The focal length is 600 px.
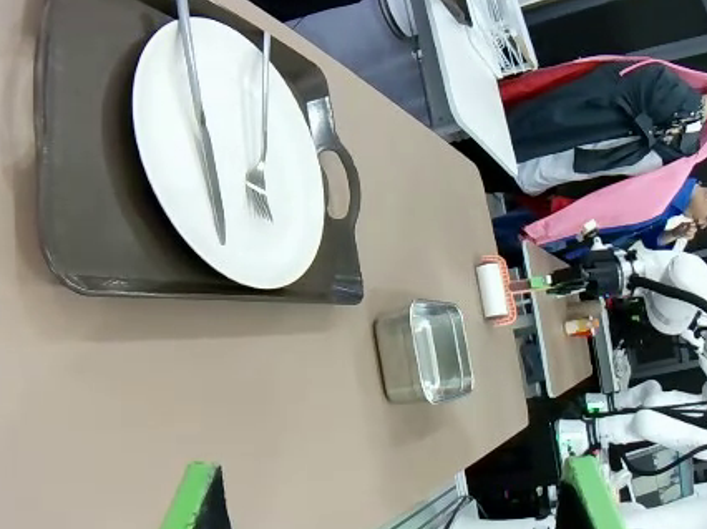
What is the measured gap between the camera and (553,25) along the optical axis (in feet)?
16.236

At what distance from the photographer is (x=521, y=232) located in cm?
220.6

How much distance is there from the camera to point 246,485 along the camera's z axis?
0.460 m

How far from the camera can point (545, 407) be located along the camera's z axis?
199.1cm

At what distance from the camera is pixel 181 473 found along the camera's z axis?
0.405m

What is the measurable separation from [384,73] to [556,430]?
6.818ft

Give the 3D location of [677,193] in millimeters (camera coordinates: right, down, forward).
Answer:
(1286, -303, 2156)

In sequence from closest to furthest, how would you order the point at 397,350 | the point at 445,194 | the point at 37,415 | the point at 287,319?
the point at 37,415 < the point at 287,319 < the point at 397,350 < the point at 445,194

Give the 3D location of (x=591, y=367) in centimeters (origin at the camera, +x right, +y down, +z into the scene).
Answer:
(123.1, 52.3, 292.2)

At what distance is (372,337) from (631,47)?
4982 millimetres

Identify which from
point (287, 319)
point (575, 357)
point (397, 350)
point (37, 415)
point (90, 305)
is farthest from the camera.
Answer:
point (575, 357)

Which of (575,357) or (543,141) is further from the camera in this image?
(575,357)

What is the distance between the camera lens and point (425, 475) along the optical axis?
0.744m

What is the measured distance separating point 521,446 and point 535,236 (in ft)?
2.581

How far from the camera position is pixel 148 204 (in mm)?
438

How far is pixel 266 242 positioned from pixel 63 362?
9.24 inches

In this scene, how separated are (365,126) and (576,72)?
1.505 metres

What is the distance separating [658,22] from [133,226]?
536.1 centimetres

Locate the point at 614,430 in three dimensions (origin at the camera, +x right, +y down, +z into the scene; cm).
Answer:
(95.9, 60.2, 201.3)

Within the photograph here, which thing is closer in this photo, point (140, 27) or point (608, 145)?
point (140, 27)

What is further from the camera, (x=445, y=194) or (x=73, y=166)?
(x=445, y=194)

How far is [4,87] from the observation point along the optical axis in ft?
1.119

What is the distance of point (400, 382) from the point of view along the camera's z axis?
0.684 meters
